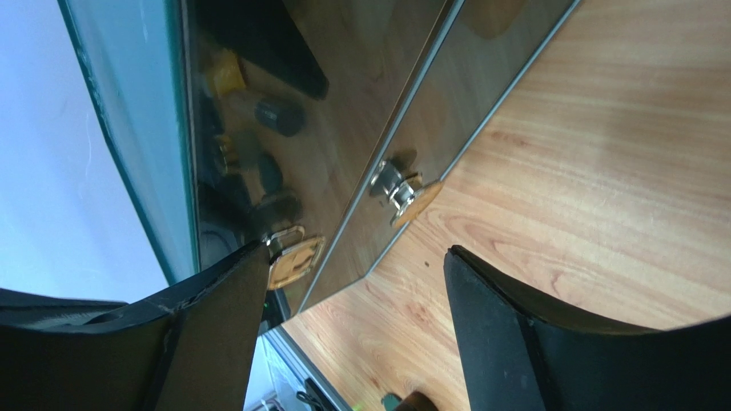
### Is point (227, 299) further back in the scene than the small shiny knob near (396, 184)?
Nope

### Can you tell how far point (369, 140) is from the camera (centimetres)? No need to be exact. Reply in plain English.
14 cm.

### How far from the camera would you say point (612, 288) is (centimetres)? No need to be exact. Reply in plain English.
Roughly 18 cm.

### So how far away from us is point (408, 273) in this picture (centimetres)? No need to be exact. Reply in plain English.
Depth: 31 cm.

